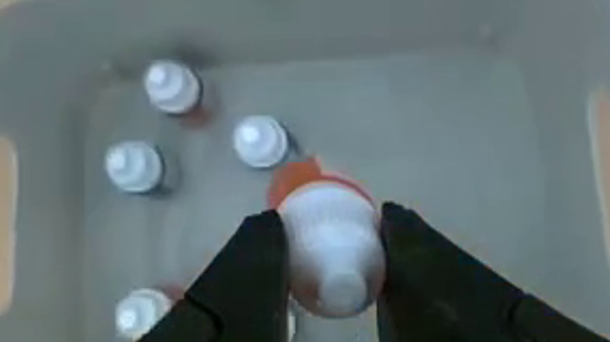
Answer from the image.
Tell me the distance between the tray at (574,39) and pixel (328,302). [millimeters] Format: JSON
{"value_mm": 162}
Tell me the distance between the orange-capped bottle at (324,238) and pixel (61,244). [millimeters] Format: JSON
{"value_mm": 189}
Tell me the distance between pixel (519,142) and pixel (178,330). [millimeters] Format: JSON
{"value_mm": 213}
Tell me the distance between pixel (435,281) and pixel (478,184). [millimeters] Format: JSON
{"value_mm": 185}
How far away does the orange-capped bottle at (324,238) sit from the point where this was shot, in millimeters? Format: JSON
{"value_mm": 95}
